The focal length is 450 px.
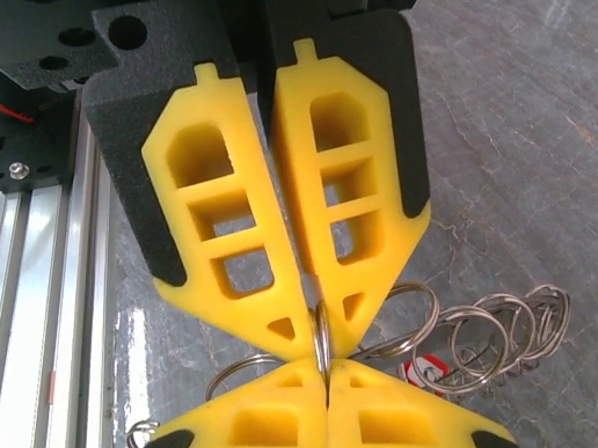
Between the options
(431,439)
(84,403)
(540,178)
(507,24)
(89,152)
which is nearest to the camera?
(431,439)

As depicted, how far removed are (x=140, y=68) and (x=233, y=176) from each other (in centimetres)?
2.4

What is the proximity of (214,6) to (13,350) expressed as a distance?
0.974 feet

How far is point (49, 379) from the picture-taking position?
0.941 feet

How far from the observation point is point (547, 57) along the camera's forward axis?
0.43 m

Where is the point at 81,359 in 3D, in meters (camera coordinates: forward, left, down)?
(0.293, 0.135, 0.084)

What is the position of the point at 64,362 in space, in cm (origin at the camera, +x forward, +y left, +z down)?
(29.2, 14.5, 8.6)

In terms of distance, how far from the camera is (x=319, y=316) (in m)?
0.09

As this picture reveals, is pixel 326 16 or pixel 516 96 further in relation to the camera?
pixel 516 96

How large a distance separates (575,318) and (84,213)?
35.6cm

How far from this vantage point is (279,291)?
90 millimetres

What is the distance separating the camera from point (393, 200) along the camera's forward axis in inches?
3.56

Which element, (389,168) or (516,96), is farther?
(516,96)

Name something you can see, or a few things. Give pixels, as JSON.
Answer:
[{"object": "red tag", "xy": [434, 373]}]

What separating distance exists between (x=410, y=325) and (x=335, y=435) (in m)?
0.24

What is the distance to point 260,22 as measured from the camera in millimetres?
88

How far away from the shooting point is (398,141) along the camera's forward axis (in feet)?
0.29

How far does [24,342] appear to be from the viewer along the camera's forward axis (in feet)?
0.98
